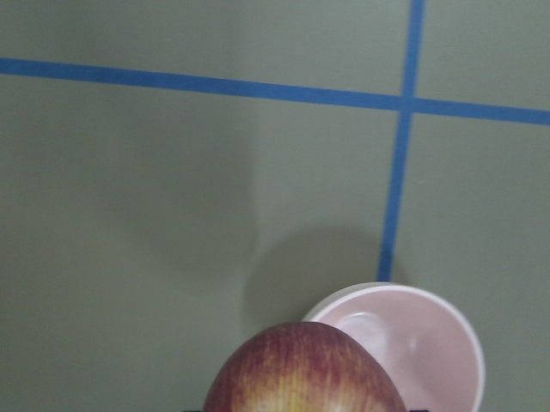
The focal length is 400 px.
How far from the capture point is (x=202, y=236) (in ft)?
0.856

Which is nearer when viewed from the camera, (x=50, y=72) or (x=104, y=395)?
(x=50, y=72)

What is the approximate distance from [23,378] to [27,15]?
0.233 metres

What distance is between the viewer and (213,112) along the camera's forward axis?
25.4cm

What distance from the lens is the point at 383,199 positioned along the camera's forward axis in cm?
26.6

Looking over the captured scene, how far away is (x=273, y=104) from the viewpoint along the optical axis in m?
0.255

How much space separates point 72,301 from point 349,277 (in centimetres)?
18.3

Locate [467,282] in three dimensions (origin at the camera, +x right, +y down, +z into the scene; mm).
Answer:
(133, 52, 275)

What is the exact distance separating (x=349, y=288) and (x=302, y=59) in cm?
15.2

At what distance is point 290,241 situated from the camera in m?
0.265

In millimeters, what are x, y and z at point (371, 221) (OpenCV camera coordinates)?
(65, 9, 267)

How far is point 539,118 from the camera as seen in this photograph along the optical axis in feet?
0.876

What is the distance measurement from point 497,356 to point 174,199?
9.82 inches

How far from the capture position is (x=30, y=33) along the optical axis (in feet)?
0.798

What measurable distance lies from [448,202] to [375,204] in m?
0.050

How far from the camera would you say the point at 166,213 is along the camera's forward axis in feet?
0.847

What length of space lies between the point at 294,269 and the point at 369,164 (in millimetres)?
86

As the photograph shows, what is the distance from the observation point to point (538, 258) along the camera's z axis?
277 mm

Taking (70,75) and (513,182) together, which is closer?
(70,75)

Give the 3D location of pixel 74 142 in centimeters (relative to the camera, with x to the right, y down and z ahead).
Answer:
(-12.6, -4.1, 25.0)

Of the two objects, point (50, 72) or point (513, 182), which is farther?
point (513, 182)
